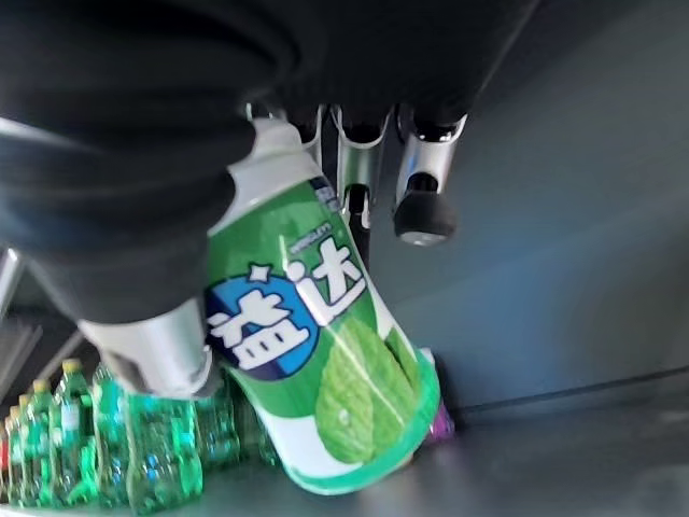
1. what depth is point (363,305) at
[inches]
I'd estimate 3.8 in.
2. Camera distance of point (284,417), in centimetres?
9.8 cm.
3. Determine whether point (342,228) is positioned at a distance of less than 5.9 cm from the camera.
nope
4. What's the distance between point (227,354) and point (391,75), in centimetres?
Somewhere around 7.8 cm.
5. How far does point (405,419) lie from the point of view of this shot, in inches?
Looks like 3.8 in.
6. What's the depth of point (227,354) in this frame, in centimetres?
Looks like 9.4 cm.
